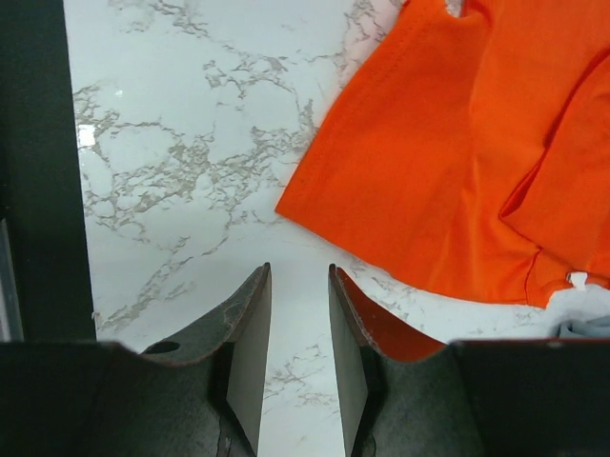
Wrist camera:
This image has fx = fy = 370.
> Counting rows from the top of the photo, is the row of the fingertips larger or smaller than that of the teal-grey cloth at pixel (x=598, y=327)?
smaller
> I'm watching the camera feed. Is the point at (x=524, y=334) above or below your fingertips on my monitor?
below
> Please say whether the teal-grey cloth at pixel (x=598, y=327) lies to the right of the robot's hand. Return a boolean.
true
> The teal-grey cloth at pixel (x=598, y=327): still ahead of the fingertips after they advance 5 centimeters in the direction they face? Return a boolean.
true
